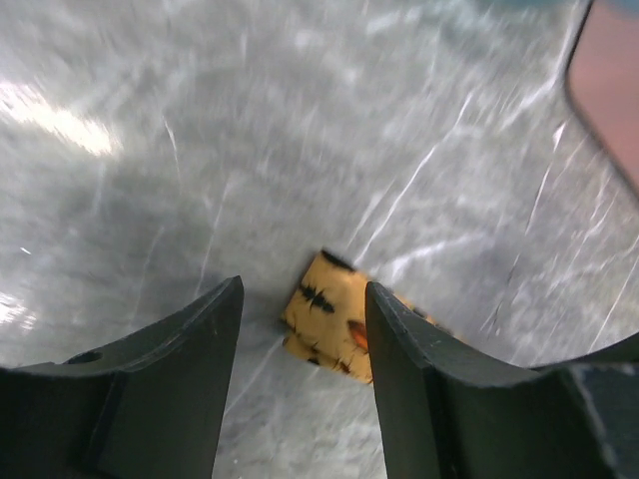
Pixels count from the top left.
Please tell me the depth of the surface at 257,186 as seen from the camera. 17.9 cm
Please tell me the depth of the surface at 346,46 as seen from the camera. 19.5 cm
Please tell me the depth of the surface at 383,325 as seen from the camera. 10.8 cm
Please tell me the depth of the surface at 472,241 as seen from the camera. 26.5 cm
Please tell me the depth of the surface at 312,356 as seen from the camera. 17.1 cm
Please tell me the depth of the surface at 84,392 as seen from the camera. 5.1 cm
